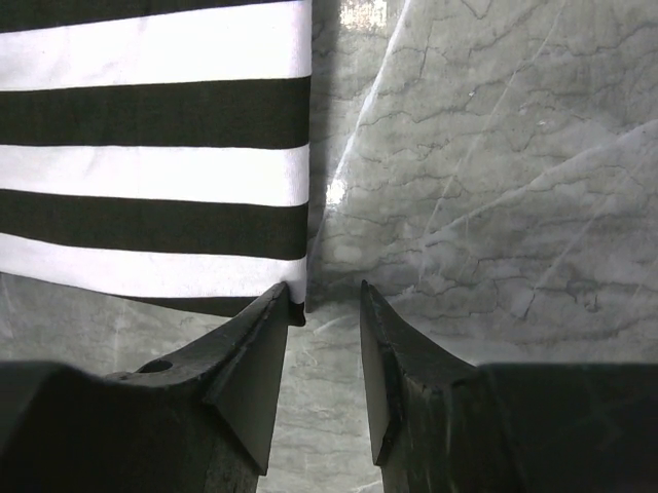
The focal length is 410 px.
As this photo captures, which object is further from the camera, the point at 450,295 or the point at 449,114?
the point at 450,295

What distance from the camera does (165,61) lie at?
0.416ft

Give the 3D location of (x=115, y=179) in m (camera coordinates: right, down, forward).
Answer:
(-0.085, -0.025, 0.154)

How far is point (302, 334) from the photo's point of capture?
0.549ft

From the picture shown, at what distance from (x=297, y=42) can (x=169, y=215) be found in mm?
80

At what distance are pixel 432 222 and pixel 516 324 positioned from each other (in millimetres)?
46

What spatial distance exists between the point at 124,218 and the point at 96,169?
2.1 cm

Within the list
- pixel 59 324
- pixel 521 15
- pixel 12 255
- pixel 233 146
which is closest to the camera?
pixel 521 15

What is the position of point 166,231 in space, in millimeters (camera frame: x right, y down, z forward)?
(-67, -5, 156)

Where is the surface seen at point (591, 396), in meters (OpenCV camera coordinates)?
(0.020, 0.012, 0.032)

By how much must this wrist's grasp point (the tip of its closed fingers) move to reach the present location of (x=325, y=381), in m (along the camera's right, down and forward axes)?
(0.000, 0.041, 0.025)

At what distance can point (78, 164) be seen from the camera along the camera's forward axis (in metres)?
0.156

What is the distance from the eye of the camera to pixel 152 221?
0.512 feet

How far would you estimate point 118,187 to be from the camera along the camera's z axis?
0.155 meters

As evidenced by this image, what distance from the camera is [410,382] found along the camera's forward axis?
6.4cm

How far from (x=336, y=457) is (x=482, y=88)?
17.1cm

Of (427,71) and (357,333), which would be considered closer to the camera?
(427,71)

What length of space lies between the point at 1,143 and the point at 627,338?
0.244 m

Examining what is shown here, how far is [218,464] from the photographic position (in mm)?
71

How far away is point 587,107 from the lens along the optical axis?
4.23 inches

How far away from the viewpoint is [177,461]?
0.059 m

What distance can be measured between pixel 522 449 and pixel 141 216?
158 mm

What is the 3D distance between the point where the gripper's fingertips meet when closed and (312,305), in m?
0.013

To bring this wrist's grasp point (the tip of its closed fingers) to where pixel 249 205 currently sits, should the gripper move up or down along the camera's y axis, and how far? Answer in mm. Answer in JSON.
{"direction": "up", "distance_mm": 32}

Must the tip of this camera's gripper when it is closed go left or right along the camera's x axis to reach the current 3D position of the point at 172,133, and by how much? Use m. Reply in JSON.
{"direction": "left", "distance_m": 0.051}

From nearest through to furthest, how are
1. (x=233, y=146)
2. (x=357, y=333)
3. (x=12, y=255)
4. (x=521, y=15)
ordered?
(x=521, y=15) → (x=233, y=146) → (x=357, y=333) → (x=12, y=255)

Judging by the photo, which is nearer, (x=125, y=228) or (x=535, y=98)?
(x=535, y=98)
